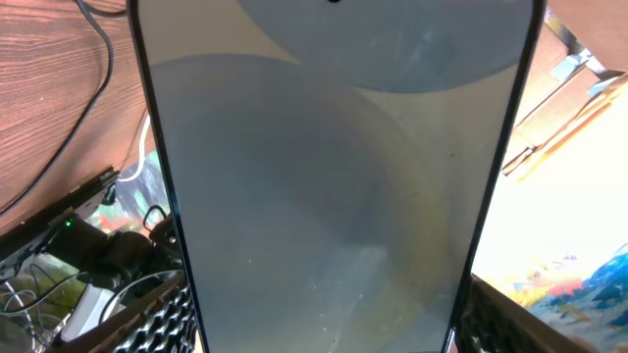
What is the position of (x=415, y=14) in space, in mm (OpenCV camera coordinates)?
(19, -31, 61)

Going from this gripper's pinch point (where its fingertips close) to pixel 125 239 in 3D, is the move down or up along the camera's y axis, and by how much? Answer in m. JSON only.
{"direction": "down", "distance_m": 0.060}

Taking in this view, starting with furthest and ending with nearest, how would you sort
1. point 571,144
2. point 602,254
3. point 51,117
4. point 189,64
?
point 602,254, point 571,144, point 51,117, point 189,64

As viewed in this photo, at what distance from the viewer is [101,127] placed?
46.7cm

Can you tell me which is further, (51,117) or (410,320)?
(51,117)

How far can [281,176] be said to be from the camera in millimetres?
76

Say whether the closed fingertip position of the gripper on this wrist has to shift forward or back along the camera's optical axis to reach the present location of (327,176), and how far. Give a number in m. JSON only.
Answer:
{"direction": "back", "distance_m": 0.020}

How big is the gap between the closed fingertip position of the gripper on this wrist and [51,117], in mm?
394

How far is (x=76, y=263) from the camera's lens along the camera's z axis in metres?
0.452

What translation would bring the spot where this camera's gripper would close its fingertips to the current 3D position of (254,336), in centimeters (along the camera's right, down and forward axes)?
(-1.7, 1.5, 0.1)

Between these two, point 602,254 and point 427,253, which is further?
point 602,254

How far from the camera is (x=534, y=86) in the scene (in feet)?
2.664

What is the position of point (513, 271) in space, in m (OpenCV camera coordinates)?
(0.707, 0.334, 1.124)

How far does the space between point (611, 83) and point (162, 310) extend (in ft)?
3.484

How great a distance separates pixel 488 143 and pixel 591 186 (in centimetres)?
114.0

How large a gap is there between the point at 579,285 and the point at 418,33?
1.447 metres

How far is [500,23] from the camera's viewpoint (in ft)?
0.201

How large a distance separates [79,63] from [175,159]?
1.158 feet

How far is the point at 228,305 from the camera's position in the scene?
0.298 feet

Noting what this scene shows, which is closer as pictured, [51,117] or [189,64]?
[189,64]

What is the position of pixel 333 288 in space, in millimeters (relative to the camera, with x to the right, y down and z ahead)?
(5, 31, 88)

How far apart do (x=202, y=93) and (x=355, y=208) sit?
44 millimetres

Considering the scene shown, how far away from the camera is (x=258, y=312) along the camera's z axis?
92 mm

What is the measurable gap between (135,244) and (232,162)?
485 millimetres

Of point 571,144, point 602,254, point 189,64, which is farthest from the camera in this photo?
point 602,254

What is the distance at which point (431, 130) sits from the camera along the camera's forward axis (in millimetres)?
70

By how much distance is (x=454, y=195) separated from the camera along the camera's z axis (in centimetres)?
7.5
